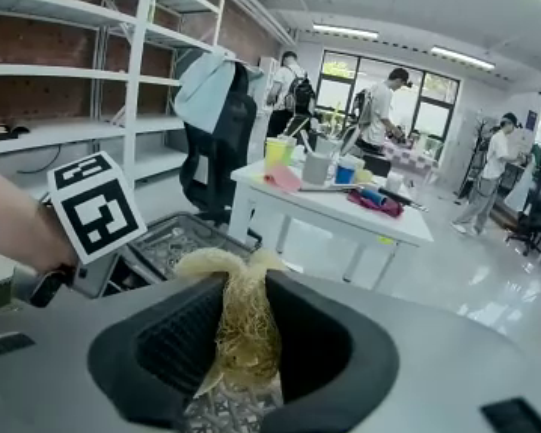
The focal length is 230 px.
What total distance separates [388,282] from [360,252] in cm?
83.3

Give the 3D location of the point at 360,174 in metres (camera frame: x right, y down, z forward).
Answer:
(0.345, -0.149, 0.832)

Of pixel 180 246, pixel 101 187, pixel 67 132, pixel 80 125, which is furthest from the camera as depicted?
pixel 80 125

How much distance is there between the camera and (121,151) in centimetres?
204.8

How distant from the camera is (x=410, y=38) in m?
3.235

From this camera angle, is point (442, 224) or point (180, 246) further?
point (442, 224)

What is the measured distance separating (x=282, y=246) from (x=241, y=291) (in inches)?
60.96

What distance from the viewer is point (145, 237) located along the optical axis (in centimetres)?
52.6

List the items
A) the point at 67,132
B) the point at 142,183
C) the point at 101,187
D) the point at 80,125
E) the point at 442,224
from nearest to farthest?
the point at 101,187
the point at 67,132
the point at 80,125
the point at 142,183
the point at 442,224

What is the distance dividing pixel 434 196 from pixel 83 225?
16.105ft

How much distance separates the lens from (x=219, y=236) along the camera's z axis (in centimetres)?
59.5

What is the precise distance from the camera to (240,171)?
72.5 centimetres

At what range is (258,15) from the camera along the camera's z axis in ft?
9.702

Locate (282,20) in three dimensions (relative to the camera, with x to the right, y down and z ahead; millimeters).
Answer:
(350, -4062, 3669)

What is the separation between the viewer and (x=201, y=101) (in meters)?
0.923

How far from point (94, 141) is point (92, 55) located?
0.825 m

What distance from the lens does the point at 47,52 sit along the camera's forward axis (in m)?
0.980

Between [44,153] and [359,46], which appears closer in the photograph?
[44,153]

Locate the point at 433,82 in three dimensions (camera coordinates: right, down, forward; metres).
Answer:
(3.757, -2.749, 3.971)

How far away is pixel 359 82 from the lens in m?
4.451

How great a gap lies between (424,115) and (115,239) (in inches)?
235.12

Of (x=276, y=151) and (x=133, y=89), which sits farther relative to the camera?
(x=133, y=89)

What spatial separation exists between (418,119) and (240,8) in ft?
14.643
